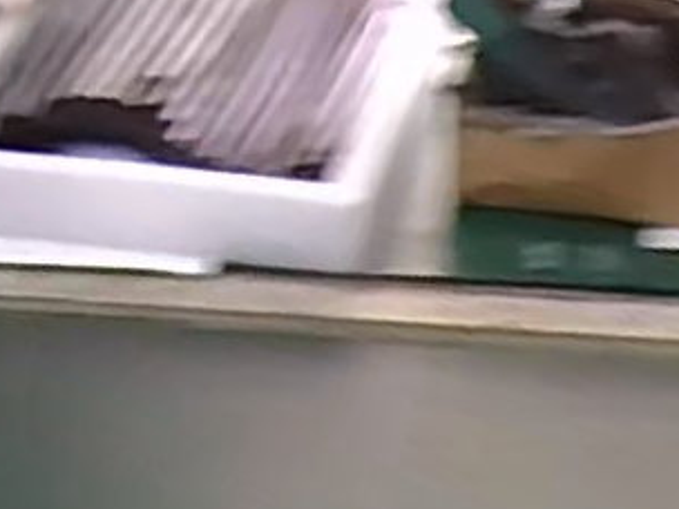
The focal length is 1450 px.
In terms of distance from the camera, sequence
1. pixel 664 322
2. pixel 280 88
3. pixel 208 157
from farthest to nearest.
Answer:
pixel 280 88 > pixel 208 157 > pixel 664 322

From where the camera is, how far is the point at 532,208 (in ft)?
2.831

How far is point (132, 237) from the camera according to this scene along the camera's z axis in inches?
30.48

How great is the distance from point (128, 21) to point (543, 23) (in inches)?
11.05

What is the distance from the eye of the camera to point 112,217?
2.544 ft

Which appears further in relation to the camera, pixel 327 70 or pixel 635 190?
pixel 327 70

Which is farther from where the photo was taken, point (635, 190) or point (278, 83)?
point (278, 83)

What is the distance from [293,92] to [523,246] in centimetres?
20.6

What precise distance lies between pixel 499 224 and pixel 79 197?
0.248 m

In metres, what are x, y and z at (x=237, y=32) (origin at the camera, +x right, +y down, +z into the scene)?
(-0.071, -0.153, 1.006)

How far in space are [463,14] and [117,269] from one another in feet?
0.899

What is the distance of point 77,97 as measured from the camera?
841 mm

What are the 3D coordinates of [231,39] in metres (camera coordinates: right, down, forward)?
(-0.075, -0.148, 1.000)

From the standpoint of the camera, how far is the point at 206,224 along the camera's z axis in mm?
779

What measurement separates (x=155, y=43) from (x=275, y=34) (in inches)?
3.88

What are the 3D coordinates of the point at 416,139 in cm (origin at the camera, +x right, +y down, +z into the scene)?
(4.5, -6.7, 85.7)

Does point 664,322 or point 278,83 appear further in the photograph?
point 278,83

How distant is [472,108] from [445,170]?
0.217ft

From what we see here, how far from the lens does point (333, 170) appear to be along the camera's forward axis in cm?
80.7

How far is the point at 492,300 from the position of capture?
2.512 ft

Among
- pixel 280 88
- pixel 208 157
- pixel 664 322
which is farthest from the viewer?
pixel 280 88

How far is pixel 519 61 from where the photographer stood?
2.815 feet

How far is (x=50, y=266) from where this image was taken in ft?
2.499
